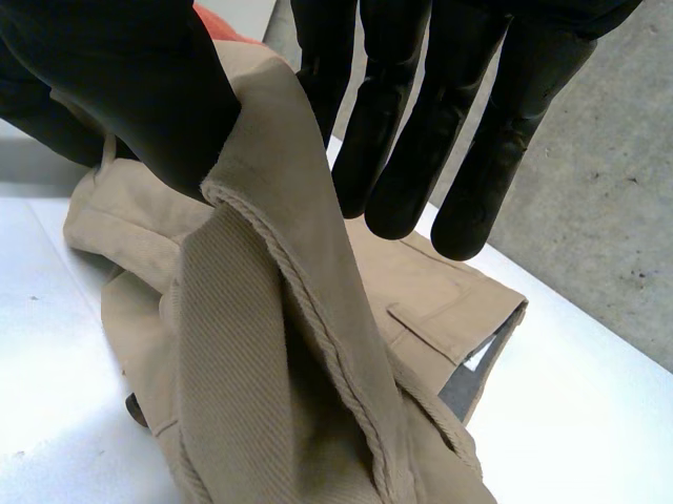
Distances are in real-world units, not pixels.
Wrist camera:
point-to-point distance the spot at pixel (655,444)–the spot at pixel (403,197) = 347 mm
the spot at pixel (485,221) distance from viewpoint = 117 mm
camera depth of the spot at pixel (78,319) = 178 mm
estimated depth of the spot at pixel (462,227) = 117 mm
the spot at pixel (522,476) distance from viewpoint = 225 mm
